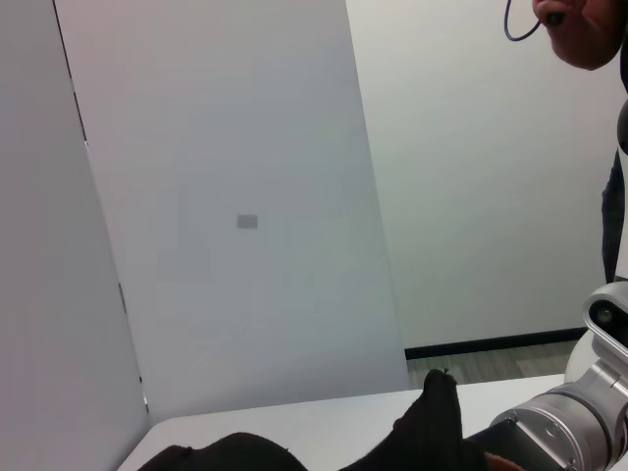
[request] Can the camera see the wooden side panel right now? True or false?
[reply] false
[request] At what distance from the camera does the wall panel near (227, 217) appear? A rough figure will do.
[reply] The distance from the camera to the wall panel near (227, 217) comes out to 3 ft.
